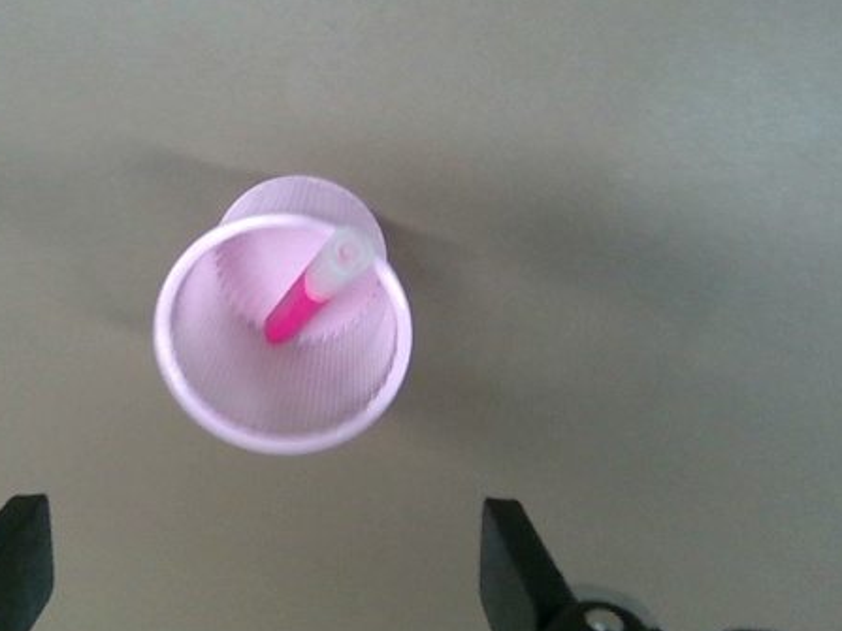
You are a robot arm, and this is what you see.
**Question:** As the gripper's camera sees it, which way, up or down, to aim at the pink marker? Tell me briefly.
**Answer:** Going by the hand-eye camera, the hand must shift toward the pink marker up.

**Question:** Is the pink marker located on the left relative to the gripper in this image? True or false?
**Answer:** False.

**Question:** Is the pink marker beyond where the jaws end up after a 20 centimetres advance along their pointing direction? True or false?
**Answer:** False.

